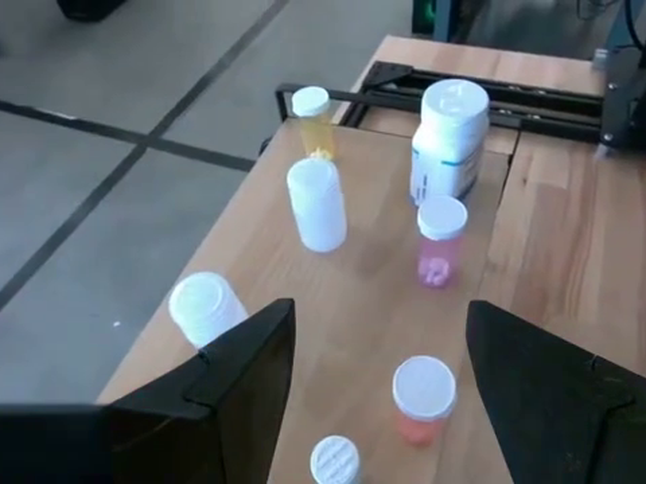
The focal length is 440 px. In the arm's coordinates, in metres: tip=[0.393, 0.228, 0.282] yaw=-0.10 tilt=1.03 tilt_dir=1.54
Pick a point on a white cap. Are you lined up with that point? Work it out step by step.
White cap: at (424, 401)
Where the gripper would land, going straight down: (400, 458)
Error right in the image ≈ 0.011 m
Error up in the image ≈ 0.008 m
Image right, in the arm's axes = (cos(yaw), sin(yaw)) = (cos(-0.10), sin(-0.10)) = (0.995, -0.100)
Image up, in the arm's axes = (-sin(yaw), cos(yaw)) = (0.100, 0.995)
Move = error right * image right + error up * image up = 0.011 * (0.995, -0.100) + 0.008 * (0.100, 0.995) = (0.012, 0.007) m
New position = tip + move = (0.393, 0.228) + (0.012, 0.007) = (0.405, 0.235) m
Length of the move = sqrt(0.012^2 + 0.007^2) = 0.014 m
Lined up (within 0.02 m)? 0.014 < 0.02, so yes
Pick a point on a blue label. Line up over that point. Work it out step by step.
Blue label: at (443, 178)
Where the gripper would land, going straight down: (400, 458)
Error right in the image ≈ 0.039 m
Error up in the image ≈ 0.157 m
Image right, in the arm's axes = (cos(yaw), sin(yaw)) = (cos(-0.10), sin(-0.10)) = (0.995, -0.100)
Image up, in the arm's axes = (-sin(yaw), cos(yaw)) = (0.100, 0.995)
Move = error right * image right + error up * image up = 0.039 * (0.995, -0.100) + 0.157 * (0.100, 0.995) = (0.055, 0.152) m
New position = tip + move = (0.393, 0.228) + (0.055, 0.152) = (0.448, 0.380) m
Length of the move = sqrt(0.055^2 + 0.152^2) = 0.162 m
Lined up before the move (within 0.02 m)? 0.162 >= 0.02, so no
